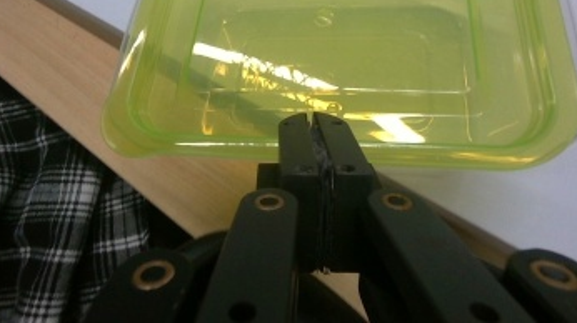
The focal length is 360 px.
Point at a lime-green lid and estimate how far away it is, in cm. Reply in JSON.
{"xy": [379, 24], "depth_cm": 19.4}
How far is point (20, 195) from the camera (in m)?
0.27
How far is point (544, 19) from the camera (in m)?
0.18
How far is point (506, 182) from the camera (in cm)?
15.7
